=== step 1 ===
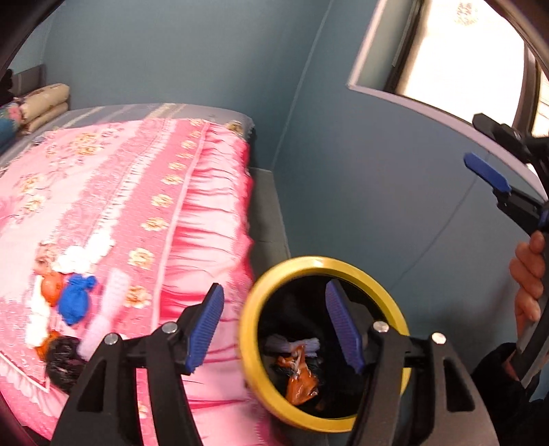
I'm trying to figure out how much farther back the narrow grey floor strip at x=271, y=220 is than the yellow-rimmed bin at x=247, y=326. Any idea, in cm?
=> about 106.4 centimetres
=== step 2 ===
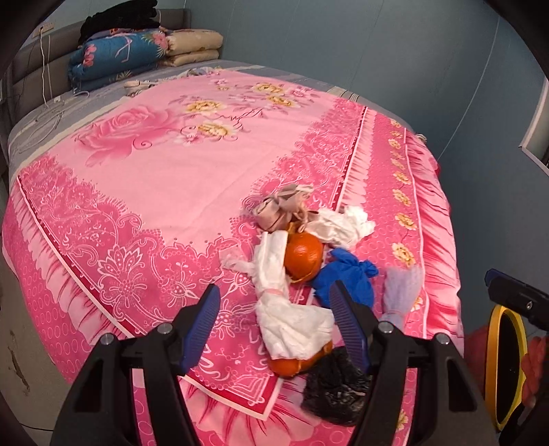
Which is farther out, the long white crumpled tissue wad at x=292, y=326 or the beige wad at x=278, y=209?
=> the beige wad
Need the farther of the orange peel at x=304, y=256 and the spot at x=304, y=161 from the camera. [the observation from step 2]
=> the spot at x=304, y=161
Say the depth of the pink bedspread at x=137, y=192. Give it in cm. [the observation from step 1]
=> about 43.2 centimetres
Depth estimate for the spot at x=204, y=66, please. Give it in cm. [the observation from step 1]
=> about 111.2 centimetres
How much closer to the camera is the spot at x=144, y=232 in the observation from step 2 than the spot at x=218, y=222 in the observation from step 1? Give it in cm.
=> 21.1 centimetres
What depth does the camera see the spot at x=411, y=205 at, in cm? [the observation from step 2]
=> about 39.5 centimetres
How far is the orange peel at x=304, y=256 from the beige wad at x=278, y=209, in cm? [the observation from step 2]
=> about 6.6 centimetres
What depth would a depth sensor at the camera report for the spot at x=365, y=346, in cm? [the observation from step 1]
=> about 6.9 centimetres
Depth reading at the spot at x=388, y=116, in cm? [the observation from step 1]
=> about 47.6 centimetres
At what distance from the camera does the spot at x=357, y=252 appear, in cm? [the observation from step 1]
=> about 58.7 centimetres
